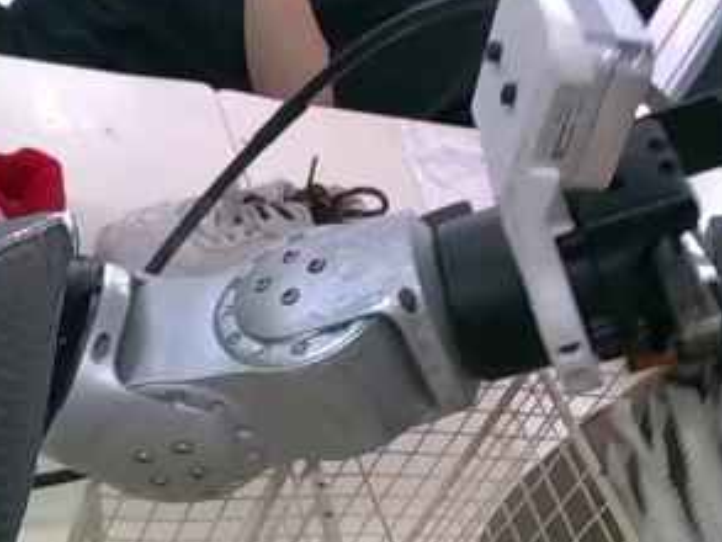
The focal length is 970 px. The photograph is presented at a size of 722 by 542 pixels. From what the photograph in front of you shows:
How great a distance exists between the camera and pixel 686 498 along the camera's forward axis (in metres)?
0.274

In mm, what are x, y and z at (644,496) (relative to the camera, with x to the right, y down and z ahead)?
(83, 66, 289)

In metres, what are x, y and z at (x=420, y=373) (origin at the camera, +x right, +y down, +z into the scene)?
(0.016, 0.027, 0.264)

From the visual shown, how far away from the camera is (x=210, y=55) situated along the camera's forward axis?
983mm

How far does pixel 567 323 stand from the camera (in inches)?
8.87

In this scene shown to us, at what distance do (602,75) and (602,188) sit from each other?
0.032 m

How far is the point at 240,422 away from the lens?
0.870 ft

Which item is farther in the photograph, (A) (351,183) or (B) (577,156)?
(A) (351,183)

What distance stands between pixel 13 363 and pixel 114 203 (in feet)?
1.731

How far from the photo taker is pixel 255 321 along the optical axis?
0.261m

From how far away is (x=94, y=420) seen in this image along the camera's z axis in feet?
0.855

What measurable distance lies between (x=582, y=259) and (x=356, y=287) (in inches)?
2.44

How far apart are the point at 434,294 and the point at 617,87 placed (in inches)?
3.06

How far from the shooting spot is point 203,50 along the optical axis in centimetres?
98.4

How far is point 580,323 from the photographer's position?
0.745 feet

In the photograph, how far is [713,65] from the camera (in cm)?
111.2

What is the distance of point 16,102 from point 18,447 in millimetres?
599

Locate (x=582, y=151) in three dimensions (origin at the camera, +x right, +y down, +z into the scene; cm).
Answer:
(4.9, -2.7, 21.4)
